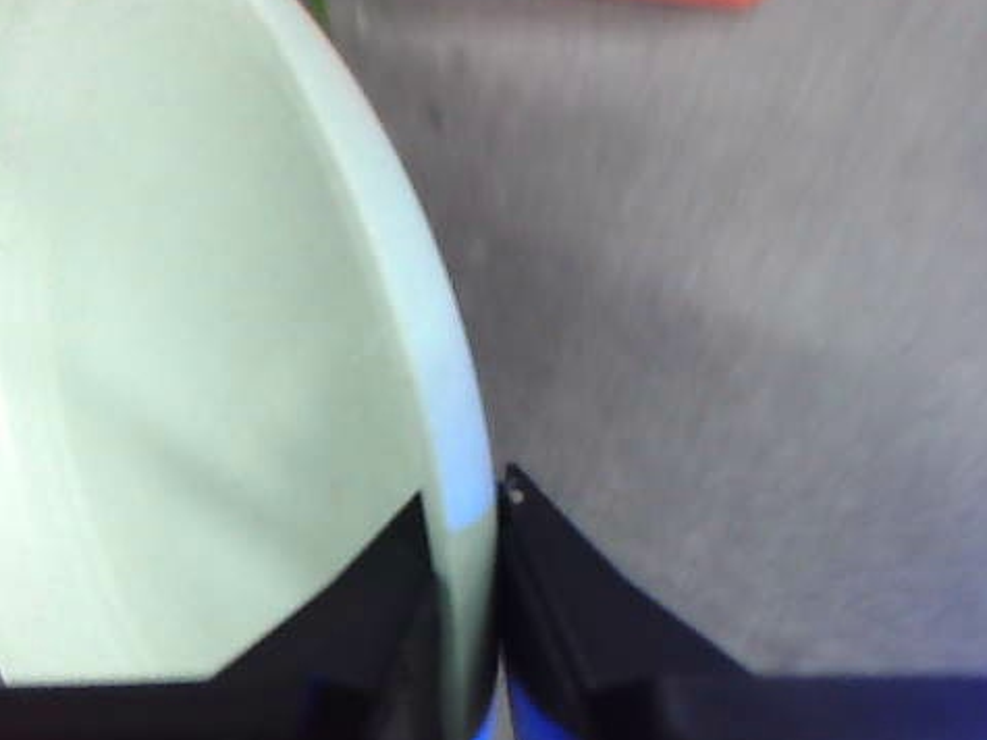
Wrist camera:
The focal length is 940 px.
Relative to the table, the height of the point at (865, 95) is 0 cm.
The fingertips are 19 cm off the table.
